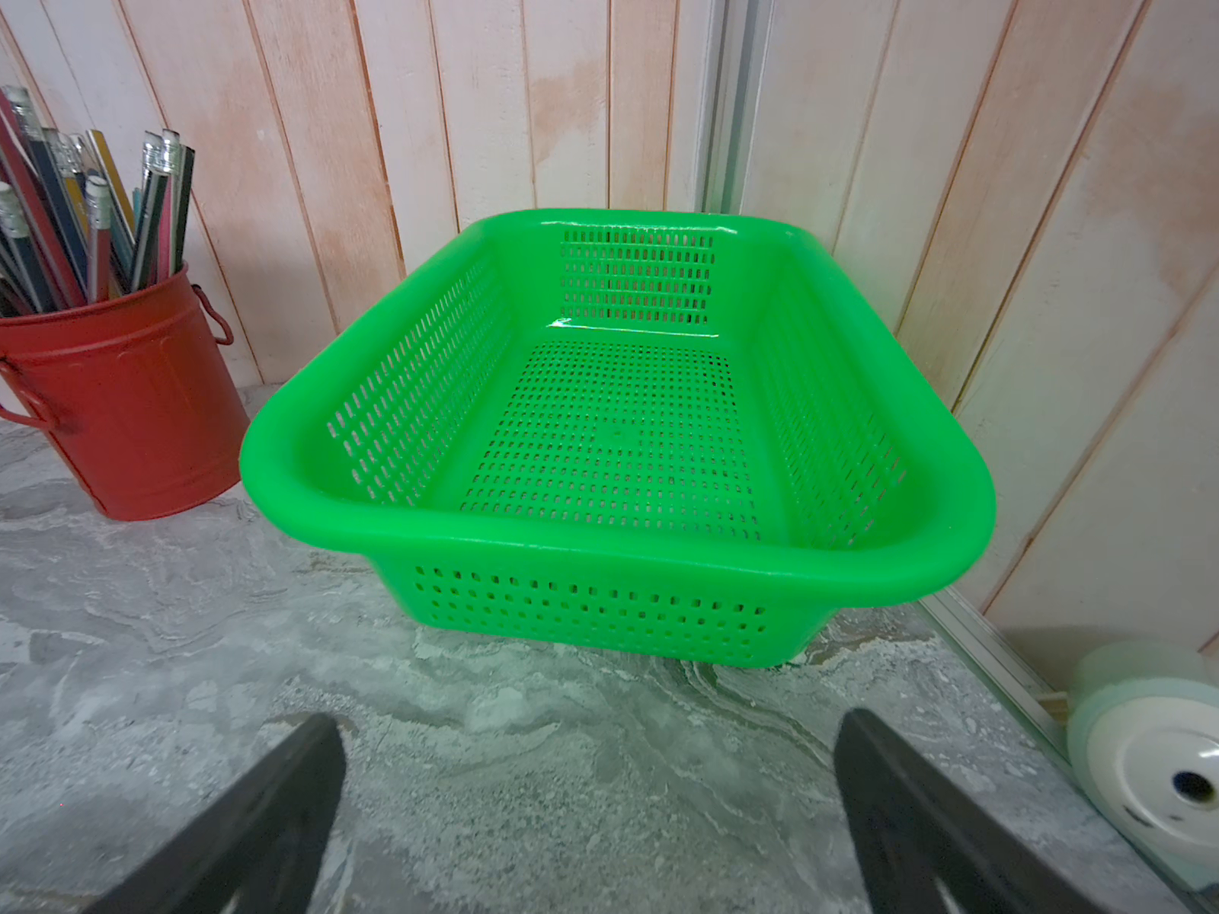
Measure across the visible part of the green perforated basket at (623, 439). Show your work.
Real span ≈ 26.7 cm
Edges: (288, 383), (987, 473)
Apparent span = sqrt((987 - 288)^2 + (473 - 383)^2) = 705 px
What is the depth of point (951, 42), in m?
0.27
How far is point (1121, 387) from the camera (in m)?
0.23
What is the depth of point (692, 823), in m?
0.18
